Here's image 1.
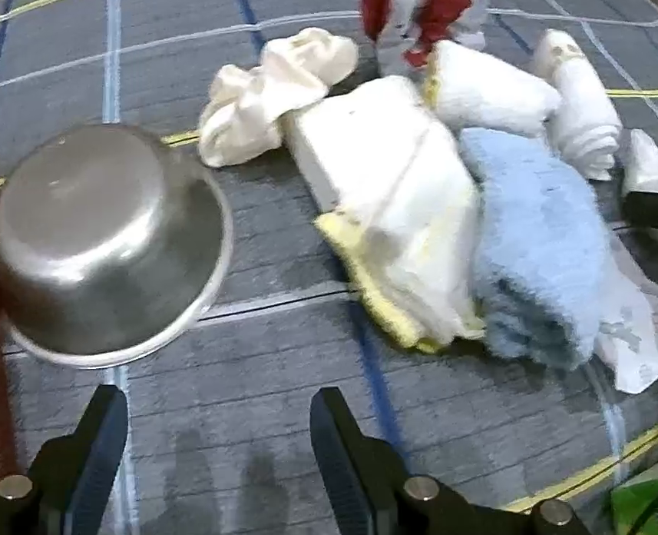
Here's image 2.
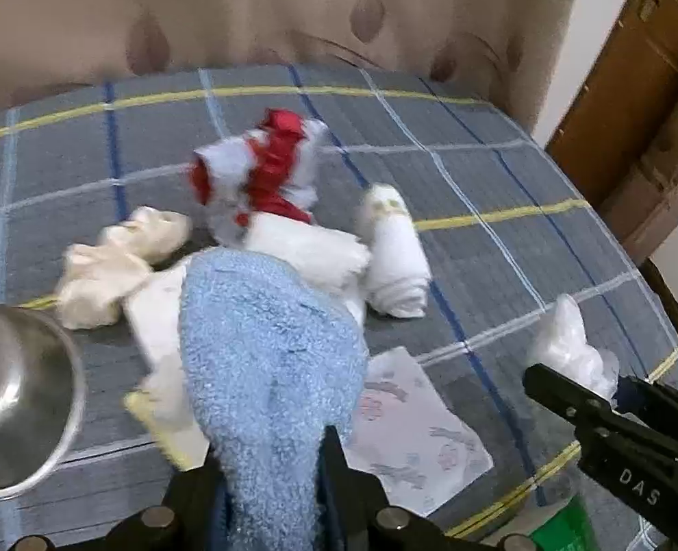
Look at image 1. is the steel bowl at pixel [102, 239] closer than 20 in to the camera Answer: yep
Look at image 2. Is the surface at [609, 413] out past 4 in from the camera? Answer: yep
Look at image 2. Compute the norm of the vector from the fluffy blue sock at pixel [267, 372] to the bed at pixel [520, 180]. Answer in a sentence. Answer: The 3D distance between the fluffy blue sock at pixel [267, 372] and the bed at pixel [520, 180] comes to 17.3 in.
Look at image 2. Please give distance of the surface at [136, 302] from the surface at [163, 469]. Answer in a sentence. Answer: The vector from the surface at [136, 302] to the surface at [163, 469] has a length of 3.6 in.
